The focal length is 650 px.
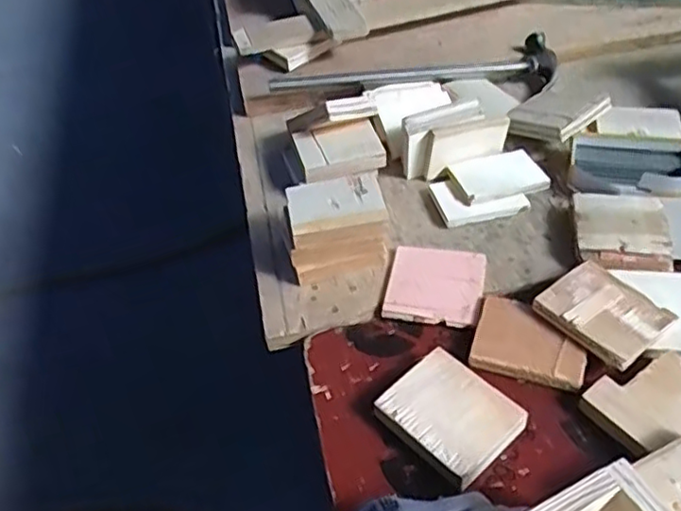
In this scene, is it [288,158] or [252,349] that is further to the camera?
[252,349]

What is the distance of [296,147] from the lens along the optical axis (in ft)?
2.39

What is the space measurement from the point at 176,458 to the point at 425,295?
909 millimetres

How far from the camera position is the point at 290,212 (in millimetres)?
629

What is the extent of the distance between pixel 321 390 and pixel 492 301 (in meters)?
0.17

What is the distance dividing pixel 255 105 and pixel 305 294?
1.002 ft

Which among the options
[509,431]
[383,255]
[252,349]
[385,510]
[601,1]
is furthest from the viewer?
[252,349]

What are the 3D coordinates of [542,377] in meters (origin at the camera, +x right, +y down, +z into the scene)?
(0.163, 0.098, 0.528)

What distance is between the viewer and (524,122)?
724 mm

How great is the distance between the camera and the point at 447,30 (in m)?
0.88

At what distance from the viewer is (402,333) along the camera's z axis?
58.5 cm

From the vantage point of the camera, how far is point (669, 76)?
81.7 cm

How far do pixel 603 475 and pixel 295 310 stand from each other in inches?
12.14

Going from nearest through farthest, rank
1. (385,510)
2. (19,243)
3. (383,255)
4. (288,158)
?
1. (385,510)
2. (383,255)
3. (288,158)
4. (19,243)

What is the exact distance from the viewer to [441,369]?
530 millimetres

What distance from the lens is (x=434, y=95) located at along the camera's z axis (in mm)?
783

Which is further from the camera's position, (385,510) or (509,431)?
(509,431)

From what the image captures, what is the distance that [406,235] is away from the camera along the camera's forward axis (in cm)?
66.4

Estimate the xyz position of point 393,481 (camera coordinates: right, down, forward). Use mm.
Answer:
(40, 169, 491)

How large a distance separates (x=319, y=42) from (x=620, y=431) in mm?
600

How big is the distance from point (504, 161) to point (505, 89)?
0.17m

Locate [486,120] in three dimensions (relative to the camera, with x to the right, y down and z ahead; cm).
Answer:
(15.7, -14.5, 70.4)

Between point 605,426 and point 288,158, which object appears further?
point 288,158
